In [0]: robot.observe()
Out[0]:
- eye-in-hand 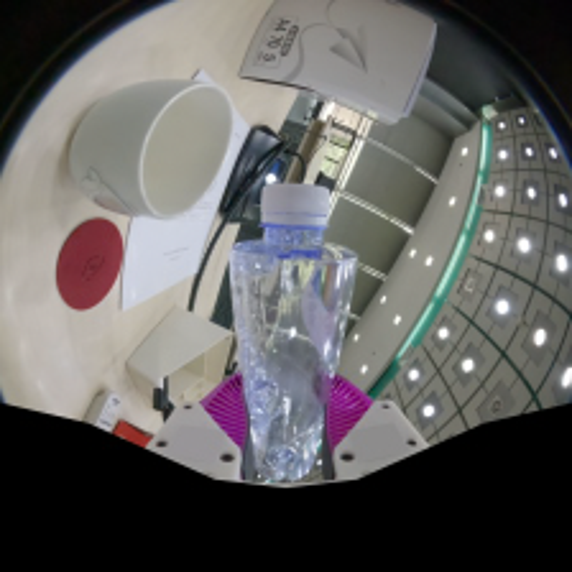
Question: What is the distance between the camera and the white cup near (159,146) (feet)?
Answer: Around 0.3 feet.

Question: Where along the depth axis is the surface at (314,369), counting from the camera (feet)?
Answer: Depth: 0.3 feet.

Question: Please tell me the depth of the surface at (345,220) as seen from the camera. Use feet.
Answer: It's 15.6 feet away.

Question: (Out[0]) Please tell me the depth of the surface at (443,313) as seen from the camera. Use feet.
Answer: Looks like 8.4 feet.

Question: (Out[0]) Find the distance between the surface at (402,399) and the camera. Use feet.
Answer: It's roughly 8.4 feet from the lens.

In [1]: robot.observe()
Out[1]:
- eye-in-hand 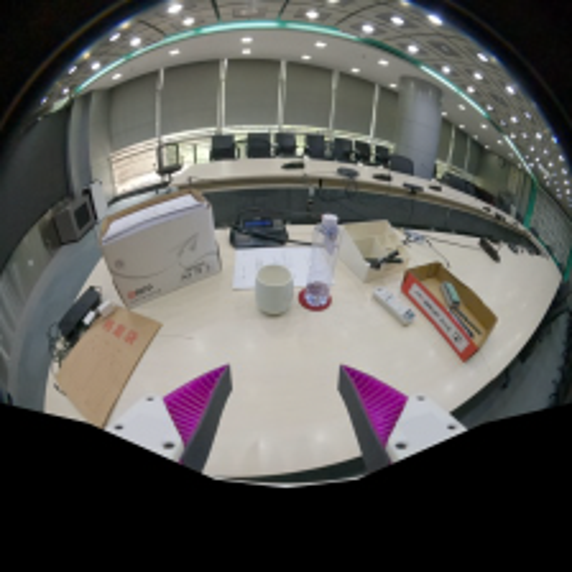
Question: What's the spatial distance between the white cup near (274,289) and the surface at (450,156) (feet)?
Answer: ~30.2 feet

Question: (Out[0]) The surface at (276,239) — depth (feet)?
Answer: It's about 0.3 feet away.

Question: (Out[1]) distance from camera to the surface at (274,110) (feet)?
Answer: Approximately 12.8 feet.

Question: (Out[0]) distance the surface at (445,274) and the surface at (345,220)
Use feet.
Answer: It comes to 8.5 feet.

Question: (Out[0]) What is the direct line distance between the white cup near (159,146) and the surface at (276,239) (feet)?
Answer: Best guess: 0.3 feet.

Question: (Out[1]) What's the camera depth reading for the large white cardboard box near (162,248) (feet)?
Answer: The depth is 1.6 feet.

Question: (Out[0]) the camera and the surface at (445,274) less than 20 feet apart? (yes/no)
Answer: yes

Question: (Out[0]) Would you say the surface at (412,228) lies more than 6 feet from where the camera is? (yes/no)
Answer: yes

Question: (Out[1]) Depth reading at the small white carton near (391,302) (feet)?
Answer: The camera is 1.9 feet from the small white carton near (391,302).

